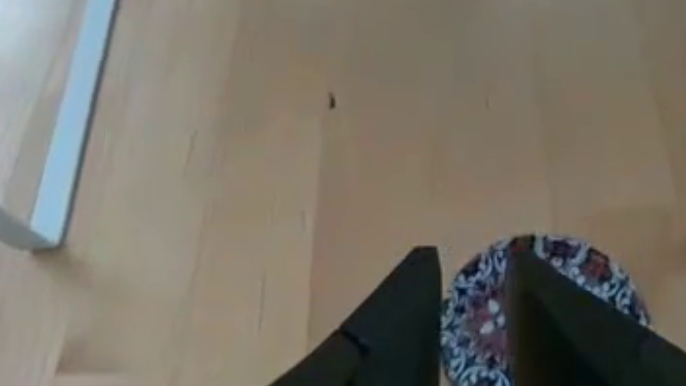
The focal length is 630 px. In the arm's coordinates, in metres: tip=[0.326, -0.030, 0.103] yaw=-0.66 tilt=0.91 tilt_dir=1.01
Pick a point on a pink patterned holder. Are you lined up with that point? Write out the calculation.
Pink patterned holder: at (474, 322)
Where the gripper would land, going straight down: (490, 385)
Offset right in the image ≈ -0.004 m
Offset up in the image ≈ 0.018 m
Image right, in the arm's axes = (cos(yaw), sin(yaw)) = (cos(-0.66), sin(-0.66)) = (0.790, -0.613)
Image up, in the arm's axes = (-sin(yaw), cos(yaw)) = (0.613, 0.790)
Move = offset right × image right + offset up × image up = -0.004 × (0.790, -0.613) + 0.018 × (0.613, 0.790) = (0.008, 0.017) m
Goal = tip + move = (0.326, -0.030) + (0.008, 0.017) = (0.334, -0.013) m
Length of the move = √(0.008² + 0.017²) = 0.019 m
Lined up (within 0.02 m)? 0.019 < 0.02, so yes
